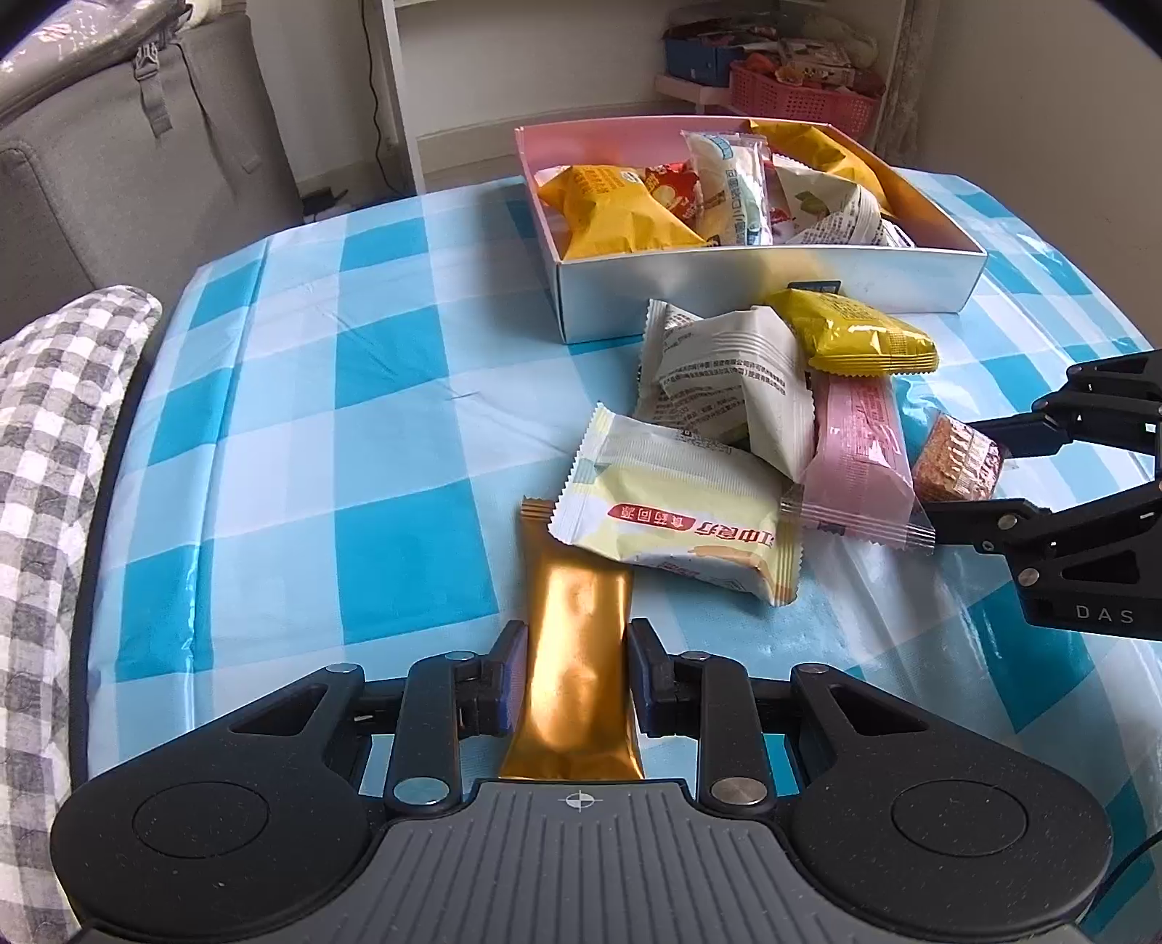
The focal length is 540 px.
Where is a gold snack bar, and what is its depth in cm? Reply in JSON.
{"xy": [578, 653], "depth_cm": 14.5}
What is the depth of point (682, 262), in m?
0.218
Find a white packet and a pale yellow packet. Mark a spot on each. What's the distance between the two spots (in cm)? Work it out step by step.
White packet: pixel (725, 377), depth ~ 18.3 cm
Pale yellow packet: pixel (683, 522), depth ~ 18.0 cm
Difference in the image plane ~ 5.3 cm
Depth difference = 18.3 - 18.0 = 0.3 cm
Distance = sqrt(difference in the image plane**2 + depth difference**2) = sqrt(5.3**2 + 0.3**2) = 5.3 cm
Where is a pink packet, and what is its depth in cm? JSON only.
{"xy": [856, 458], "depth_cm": 17.0}
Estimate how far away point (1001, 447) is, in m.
0.175
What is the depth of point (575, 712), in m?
0.135
